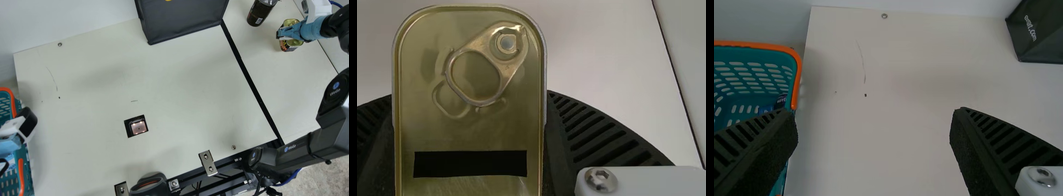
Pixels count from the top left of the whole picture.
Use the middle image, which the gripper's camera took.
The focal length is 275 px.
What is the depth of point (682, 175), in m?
0.061
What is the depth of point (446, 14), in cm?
9.4
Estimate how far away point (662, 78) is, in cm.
18.3
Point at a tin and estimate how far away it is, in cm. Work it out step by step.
Pixel: (472, 130)
Edge pixels: (394, 127), (544, 127)
Apparent size = 544 - 394 = 150 px
Real size: about 5.2 cm
Depth = focal length * real size / apparent size = 275 * 5.2 / 150 = 9.5 cm
